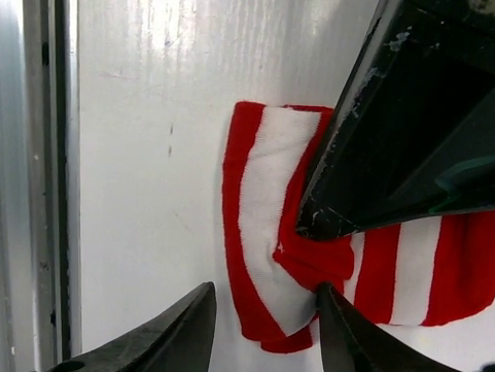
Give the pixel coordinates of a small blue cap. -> Not in frame.
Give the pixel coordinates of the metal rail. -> (14, 183)
